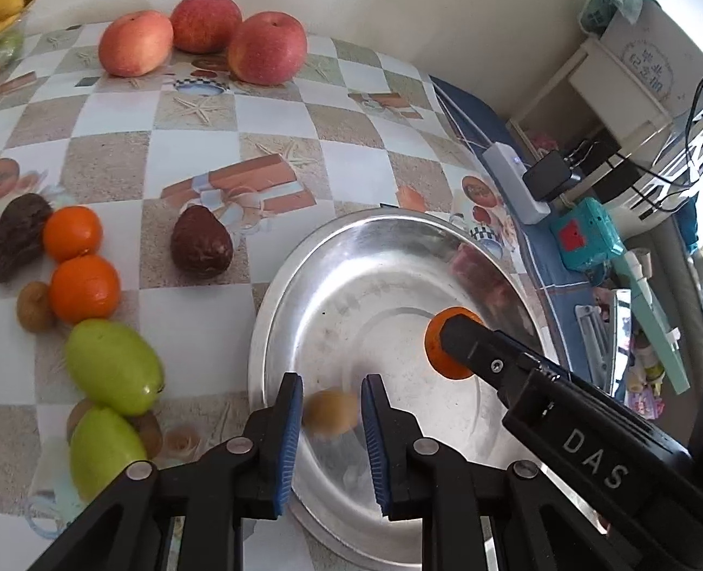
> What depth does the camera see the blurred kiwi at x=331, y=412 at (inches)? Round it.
6in.
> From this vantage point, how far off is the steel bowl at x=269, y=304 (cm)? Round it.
16cm.
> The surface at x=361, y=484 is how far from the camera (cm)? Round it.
17cm.
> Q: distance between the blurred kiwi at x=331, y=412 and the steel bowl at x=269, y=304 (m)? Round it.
0.06m.
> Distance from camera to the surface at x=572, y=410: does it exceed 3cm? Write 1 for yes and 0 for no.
1
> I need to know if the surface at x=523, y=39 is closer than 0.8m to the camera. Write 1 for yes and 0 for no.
1
